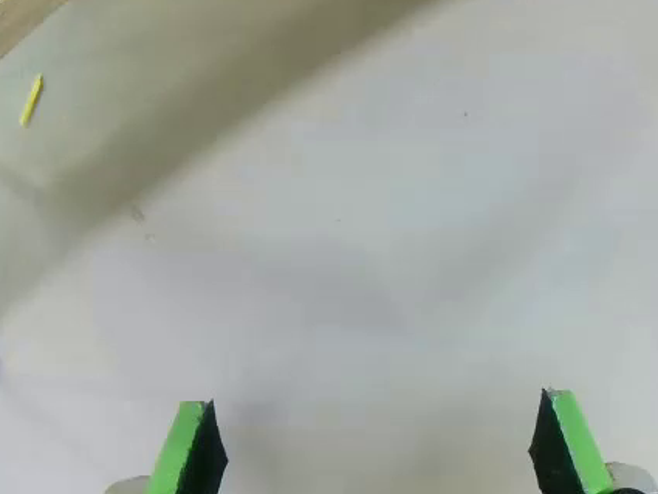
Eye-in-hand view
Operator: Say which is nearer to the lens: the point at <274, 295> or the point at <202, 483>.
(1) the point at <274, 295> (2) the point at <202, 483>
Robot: 2
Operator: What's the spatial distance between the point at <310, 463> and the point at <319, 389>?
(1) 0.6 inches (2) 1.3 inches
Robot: 2
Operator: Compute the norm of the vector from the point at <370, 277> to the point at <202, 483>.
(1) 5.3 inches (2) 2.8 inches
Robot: 1
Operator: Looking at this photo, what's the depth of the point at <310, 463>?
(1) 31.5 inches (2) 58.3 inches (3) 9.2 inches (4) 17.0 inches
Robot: 3
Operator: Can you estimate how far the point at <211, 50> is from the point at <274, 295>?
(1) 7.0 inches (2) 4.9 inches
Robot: 2
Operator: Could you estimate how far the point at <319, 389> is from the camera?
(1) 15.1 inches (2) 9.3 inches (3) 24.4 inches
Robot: 2
